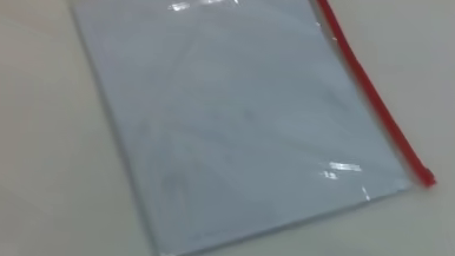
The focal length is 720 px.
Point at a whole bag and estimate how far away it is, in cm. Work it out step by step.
Location: (236, 109)
Edge pixels: (116, 138), (354, 59)
Span in the image = sqrt((354 - 116)**2 + (138 - 59)**2) = 251 px
Real span ~ 23.1 cm
Distance from the camera = focal length * real span / span in the image = 720 * 23.1 / 251 = 66.3 cm
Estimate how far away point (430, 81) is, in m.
0.662
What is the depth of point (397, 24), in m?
0.702
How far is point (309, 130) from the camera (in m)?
0.620
